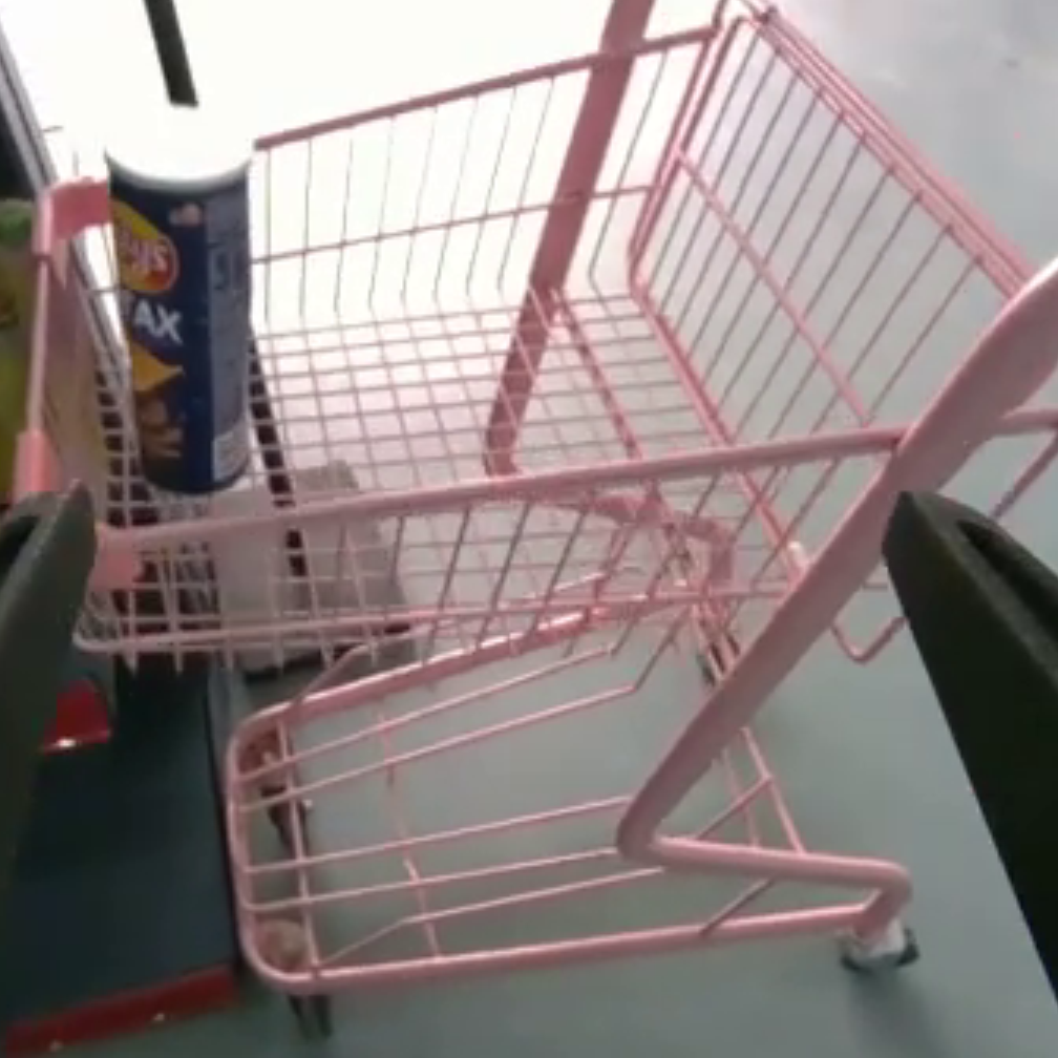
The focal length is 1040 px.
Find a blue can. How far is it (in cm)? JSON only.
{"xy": [181, 319], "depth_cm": 53.2}
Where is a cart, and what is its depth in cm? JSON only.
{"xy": [804, 618], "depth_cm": 51.1}
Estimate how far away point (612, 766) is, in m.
1.188
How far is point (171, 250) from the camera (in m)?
0.499
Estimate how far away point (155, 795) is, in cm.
100.4
